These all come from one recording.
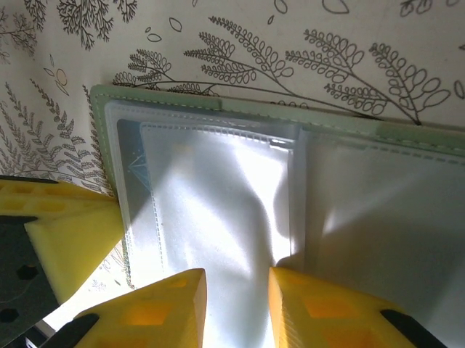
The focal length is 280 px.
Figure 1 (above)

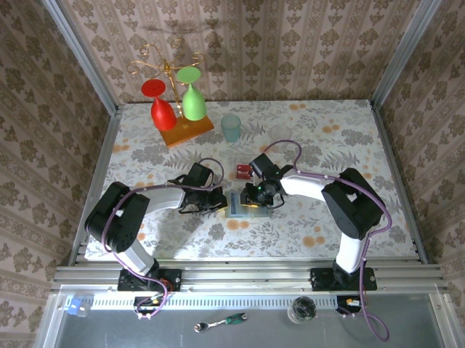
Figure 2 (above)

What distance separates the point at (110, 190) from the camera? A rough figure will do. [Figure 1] It's 14cm away.
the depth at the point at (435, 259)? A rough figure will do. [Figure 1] Close to 7cm.
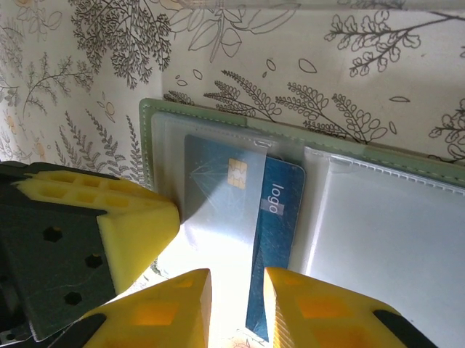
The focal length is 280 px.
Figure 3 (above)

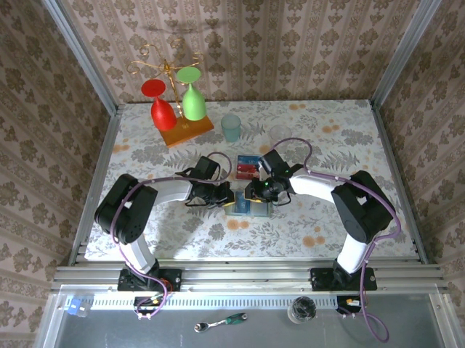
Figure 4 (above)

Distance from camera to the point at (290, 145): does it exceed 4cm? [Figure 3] Yes.
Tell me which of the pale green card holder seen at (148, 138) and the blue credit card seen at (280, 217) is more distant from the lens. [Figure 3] The pale green card holder is further away.
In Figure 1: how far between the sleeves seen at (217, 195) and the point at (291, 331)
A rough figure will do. ~5cm
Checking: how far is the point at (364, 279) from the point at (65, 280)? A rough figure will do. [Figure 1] Best guess: 10cm.
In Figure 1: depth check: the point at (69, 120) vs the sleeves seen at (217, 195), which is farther The farther one is the point at (69, 120).
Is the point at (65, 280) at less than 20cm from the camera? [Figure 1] Yes.
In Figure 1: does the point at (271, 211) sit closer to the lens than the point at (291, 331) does No.
